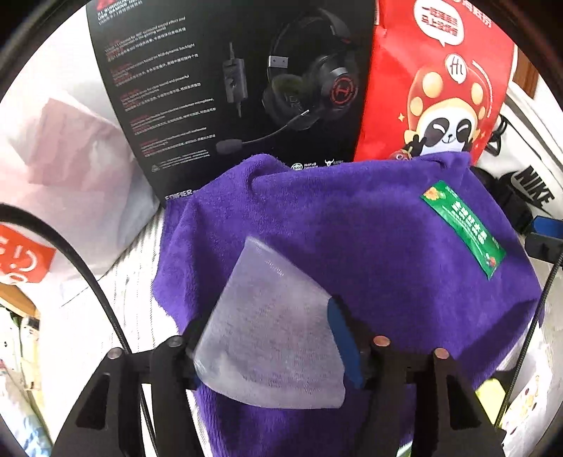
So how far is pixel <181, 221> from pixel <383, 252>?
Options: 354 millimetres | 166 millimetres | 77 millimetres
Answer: 166 millimetres
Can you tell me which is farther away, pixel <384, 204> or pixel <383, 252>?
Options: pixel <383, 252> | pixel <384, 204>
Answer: pixel <384, 204>
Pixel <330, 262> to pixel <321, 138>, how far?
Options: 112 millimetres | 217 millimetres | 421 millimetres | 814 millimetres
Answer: 112 millimetres
